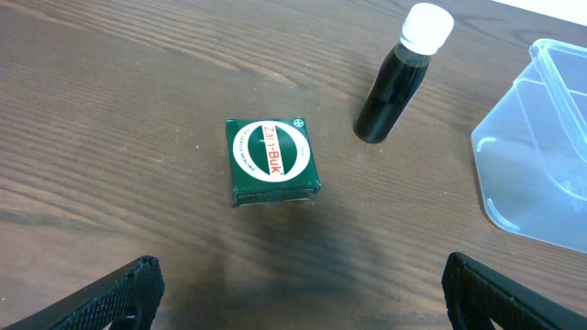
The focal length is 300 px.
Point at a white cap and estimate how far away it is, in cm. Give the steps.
Position in the image: (428, 23)
Edges: (406, 19), (446, 39)
Size in the image = √((446 - 406)² + (39 - 19)²) = 45 px
Actual size ≈ 2.9 cm
Distance from the camera = focal length · actual size / size in the image = 300 · 2.9 / 45 = 19.3 cm
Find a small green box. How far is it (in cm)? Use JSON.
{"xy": [273, 172], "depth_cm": 20.6}
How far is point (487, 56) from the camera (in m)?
0.397
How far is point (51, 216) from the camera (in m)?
0.190
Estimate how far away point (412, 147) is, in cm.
27.9
